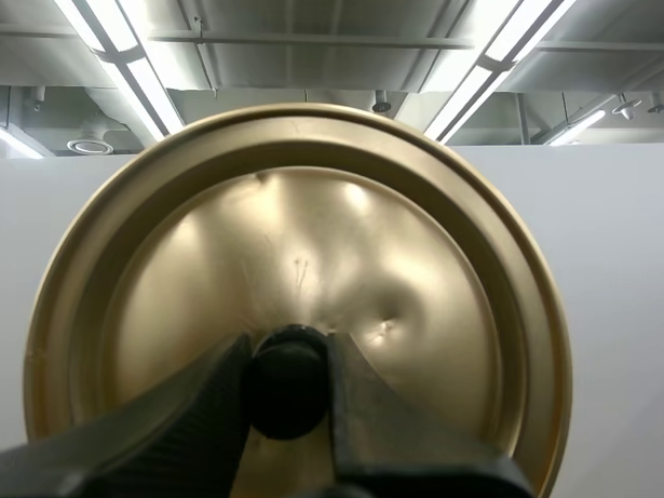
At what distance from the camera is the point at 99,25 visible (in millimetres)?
1775

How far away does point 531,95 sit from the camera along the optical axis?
3.770 metres

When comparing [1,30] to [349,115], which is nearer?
[349,115]

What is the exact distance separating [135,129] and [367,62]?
1.989 m

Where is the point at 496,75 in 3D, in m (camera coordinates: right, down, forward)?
(0.889, -0.944, 2.245)

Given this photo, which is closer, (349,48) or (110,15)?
(110,15)

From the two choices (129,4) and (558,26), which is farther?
(558,26)

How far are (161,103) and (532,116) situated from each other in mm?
3315

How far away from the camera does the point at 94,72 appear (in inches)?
92.31

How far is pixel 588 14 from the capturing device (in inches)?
82.44

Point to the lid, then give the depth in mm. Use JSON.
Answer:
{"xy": [307, 234], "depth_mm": 154}

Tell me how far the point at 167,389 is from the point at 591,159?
65.2 centimetres

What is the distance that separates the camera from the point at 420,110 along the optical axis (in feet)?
10.293

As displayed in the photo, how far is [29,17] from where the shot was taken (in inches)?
76.24

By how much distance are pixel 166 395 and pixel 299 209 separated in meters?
0.088

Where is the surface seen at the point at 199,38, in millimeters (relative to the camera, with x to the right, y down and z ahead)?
(-673, -1068, 2105)

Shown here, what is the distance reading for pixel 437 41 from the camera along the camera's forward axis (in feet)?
7.309

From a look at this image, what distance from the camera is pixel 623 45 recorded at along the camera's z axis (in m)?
2.346
